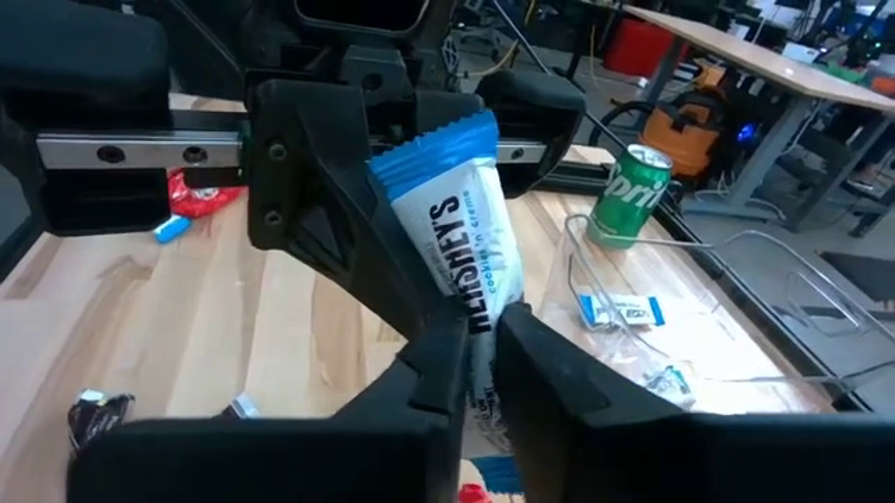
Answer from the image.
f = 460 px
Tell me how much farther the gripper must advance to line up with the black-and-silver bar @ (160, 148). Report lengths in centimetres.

~3.0 cm

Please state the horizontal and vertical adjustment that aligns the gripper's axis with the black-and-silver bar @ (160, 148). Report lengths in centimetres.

left: 8.9 cm, up: 3.8 cm

